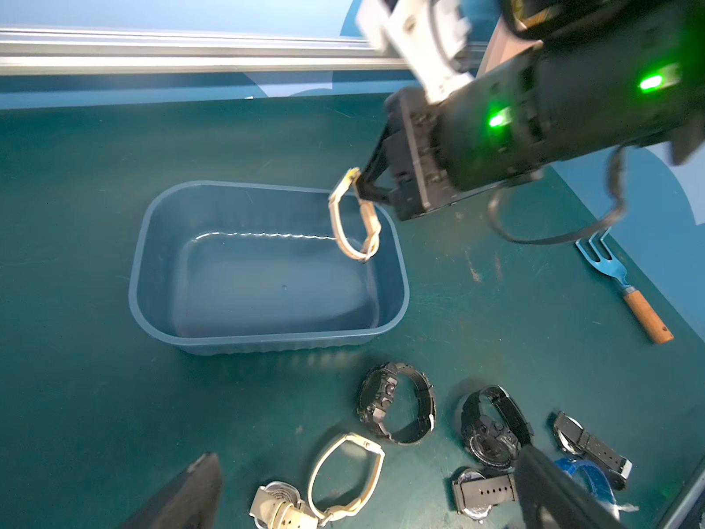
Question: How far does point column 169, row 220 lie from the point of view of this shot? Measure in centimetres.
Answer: Approx. 28.6 centimetres.

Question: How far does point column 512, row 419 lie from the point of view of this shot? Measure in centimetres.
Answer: Approx. 29.7 centimetres.

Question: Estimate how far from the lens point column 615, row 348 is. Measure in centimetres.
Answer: Approx. 39.8 centimetres.

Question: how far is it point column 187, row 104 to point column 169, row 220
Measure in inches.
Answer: Approx. 9.3 inches.

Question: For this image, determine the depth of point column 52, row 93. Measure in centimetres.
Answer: Approx. 38.9 centimetres.

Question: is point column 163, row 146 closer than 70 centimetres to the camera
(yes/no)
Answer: Yes.

